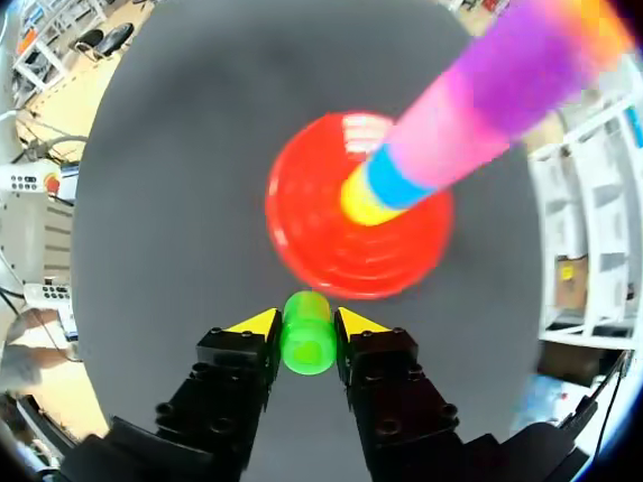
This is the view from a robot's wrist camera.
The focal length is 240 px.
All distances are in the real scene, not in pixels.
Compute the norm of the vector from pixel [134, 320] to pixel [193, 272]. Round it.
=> 4 inches
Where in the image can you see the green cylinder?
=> [309, 337]
